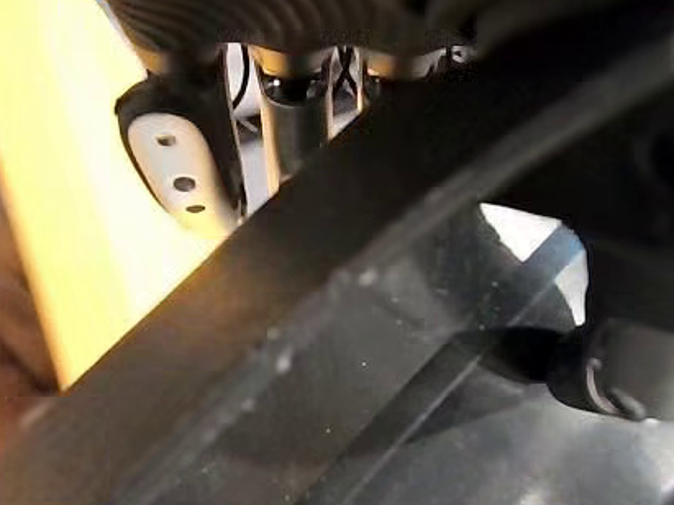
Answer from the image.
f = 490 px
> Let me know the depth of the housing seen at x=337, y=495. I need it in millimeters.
about 89mm
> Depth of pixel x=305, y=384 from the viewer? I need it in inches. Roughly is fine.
about 3in
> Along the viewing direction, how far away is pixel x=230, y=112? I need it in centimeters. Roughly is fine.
about 10cm
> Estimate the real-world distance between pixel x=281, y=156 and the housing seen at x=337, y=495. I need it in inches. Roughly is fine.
about 3in
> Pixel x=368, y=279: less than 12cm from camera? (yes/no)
yes
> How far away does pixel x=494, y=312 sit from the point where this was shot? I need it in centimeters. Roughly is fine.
about 9cm
